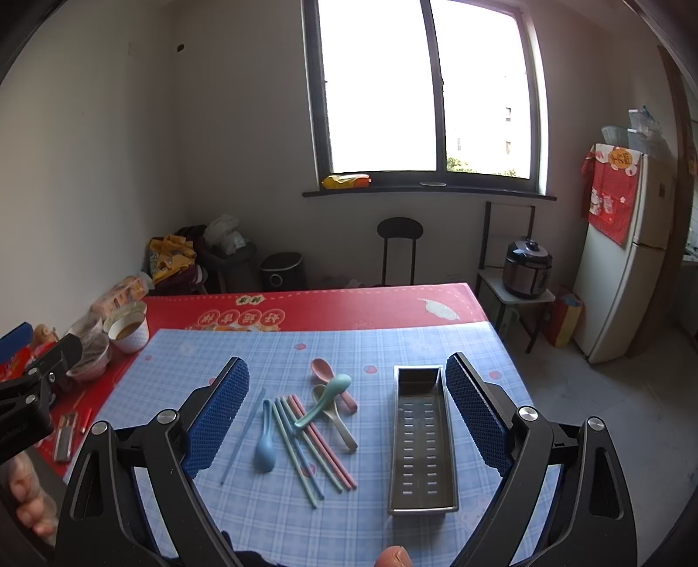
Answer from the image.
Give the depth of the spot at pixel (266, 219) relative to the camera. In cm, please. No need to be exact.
147cm
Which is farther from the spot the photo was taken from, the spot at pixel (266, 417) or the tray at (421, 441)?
the spot at pixel (266, 417)
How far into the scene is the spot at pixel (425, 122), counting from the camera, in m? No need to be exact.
1.29m
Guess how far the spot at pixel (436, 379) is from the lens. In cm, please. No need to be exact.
49cm
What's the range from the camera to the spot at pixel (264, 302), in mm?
823mm
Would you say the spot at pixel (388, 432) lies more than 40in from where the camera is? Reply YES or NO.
NO
